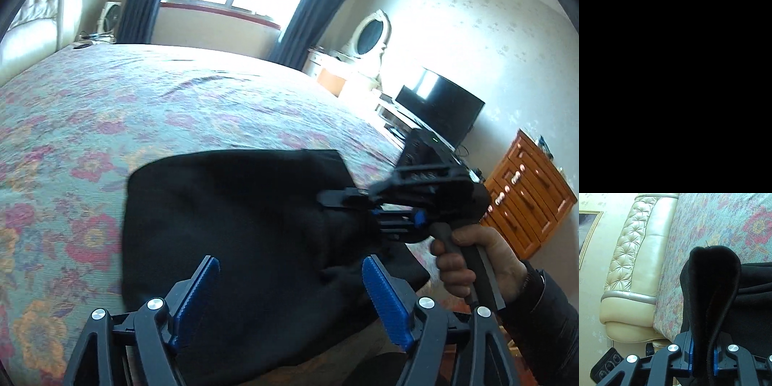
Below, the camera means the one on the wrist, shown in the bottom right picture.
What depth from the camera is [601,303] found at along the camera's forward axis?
122.4cm

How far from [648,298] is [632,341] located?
1.443ft

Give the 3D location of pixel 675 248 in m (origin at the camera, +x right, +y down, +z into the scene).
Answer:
(-0.005, -0.275, 0.869)

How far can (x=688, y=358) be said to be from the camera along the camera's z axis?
7.5 cm

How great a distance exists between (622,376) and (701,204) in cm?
64.6

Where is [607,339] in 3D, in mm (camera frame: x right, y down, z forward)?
(-837, 583, 1372)

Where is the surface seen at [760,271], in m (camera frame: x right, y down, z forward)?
(0.098, -0.022, 0.132)

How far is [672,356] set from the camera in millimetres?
76

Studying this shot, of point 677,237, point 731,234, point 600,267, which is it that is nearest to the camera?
point 731,234

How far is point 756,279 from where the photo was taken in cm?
13.4

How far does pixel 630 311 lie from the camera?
1.15 m

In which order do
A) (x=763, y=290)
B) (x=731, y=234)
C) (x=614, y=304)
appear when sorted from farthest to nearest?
(x=614, y=304), (x=731, y=234), (x=763, y=290)

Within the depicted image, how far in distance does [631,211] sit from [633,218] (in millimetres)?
130

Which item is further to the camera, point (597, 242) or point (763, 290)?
point (597, 242)

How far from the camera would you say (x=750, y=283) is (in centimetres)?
14.3

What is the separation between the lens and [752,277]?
0.14m

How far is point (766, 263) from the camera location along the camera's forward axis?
0.13 m

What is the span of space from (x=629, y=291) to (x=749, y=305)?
1.21 m

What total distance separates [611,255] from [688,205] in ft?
3.76

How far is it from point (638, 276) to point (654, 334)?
0.56 metres

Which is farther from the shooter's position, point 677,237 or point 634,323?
point 634,323

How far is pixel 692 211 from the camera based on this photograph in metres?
0.63
